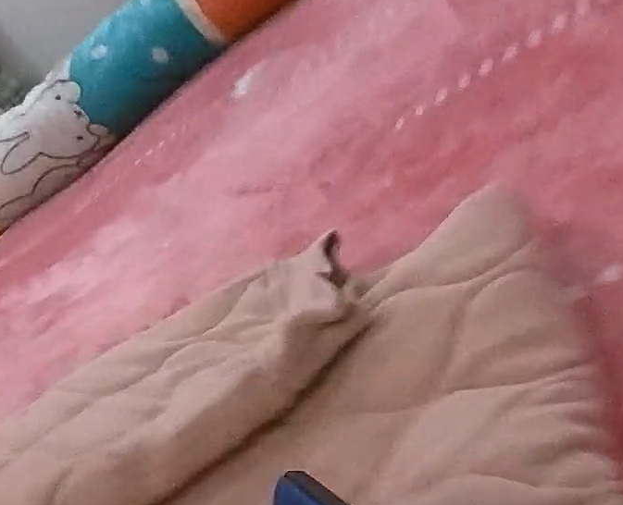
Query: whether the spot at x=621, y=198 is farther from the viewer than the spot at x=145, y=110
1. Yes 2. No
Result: 2
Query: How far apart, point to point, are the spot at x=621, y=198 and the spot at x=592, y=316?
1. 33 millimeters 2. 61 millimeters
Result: 2
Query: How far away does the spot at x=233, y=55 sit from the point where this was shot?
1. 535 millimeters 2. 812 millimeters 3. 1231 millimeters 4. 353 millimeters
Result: 2
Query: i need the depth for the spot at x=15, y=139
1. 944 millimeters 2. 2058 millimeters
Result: 1
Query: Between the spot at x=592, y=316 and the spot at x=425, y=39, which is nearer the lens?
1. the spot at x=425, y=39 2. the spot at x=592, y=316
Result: 2
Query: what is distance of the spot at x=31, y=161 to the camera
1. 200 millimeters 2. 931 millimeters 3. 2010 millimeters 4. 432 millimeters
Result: 2
